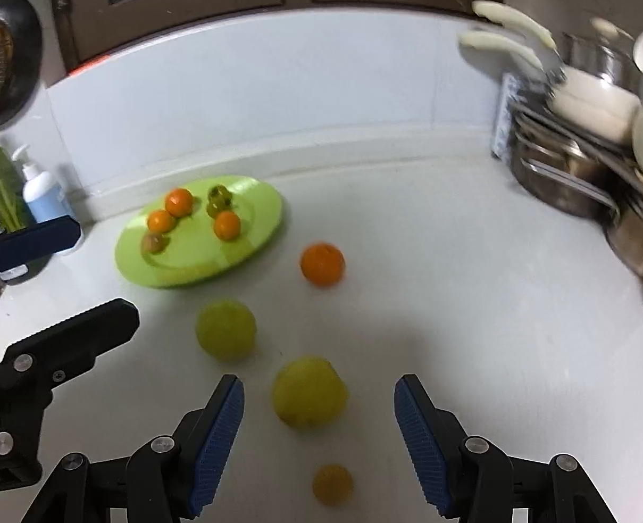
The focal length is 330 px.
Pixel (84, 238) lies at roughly 42.9cm from the camera.
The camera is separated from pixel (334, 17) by 36.2cm.
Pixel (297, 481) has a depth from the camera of 18.3cm.
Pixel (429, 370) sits 24.1cm from the camera.
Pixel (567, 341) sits 24.5cm from the camera.
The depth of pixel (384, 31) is 38.5cm.
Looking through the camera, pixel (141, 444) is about 20.0cm away.
